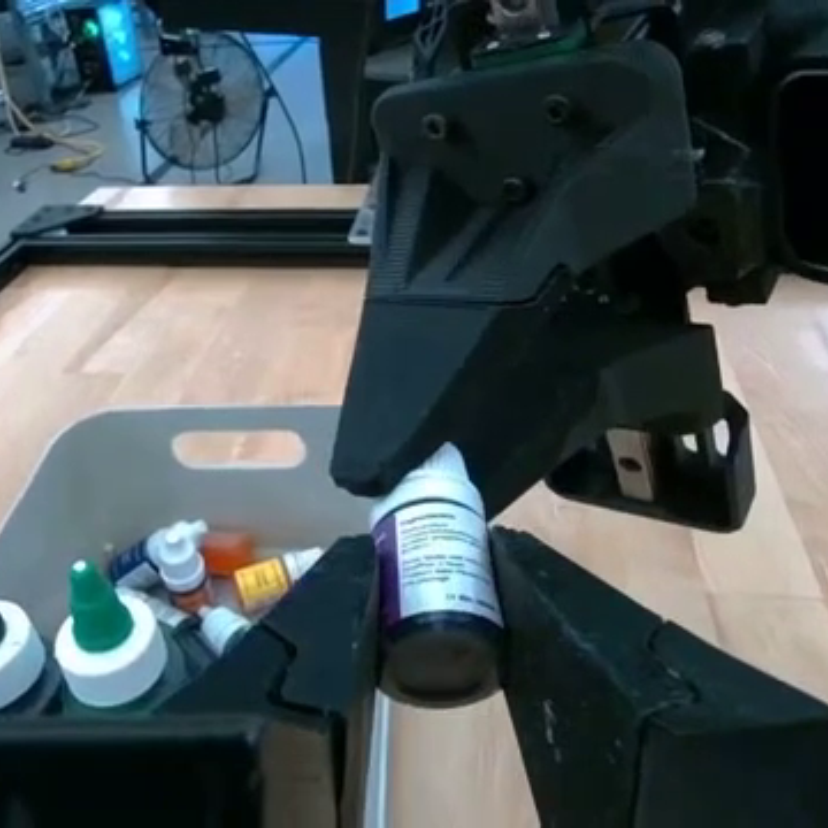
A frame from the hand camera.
Looking down the gripper's axis, how far ahead of the tips is the white plastic tray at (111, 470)? [inches] 7.8 inches
What's the distance to the small purple white-capped bottle from the camera position? [inches] 3.8 inches
Determine the left-right offset of the white plastic tray from the fingertips. [inches] 4.6 inches to the left
